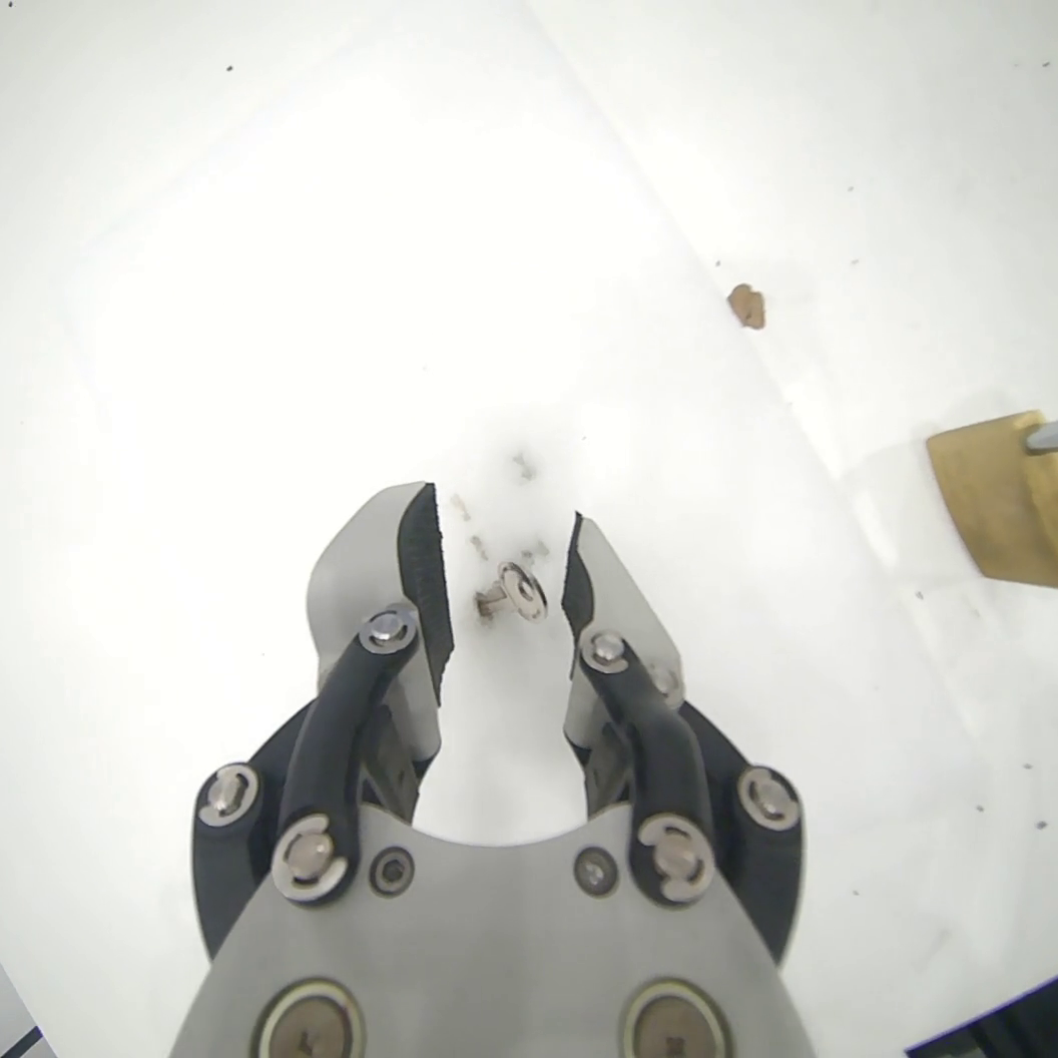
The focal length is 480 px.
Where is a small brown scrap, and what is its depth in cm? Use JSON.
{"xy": [744, 306], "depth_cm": 14.2}
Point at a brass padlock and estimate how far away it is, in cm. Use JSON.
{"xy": [1014, 502], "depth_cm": 11.1}
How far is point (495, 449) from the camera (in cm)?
15.2
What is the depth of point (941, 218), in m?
0.13
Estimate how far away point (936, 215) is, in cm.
13.4
